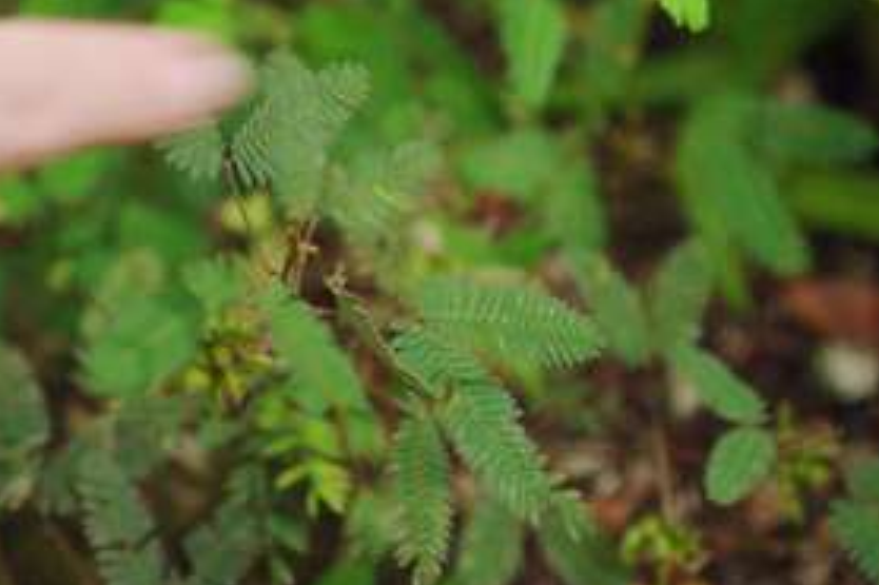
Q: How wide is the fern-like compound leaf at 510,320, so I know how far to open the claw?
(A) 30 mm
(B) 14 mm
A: (B) 14 mm
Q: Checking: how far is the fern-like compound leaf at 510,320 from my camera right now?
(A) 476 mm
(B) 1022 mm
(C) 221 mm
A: (A) 476 mm
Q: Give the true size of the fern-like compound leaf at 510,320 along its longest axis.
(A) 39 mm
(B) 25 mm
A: (A) 39 mm
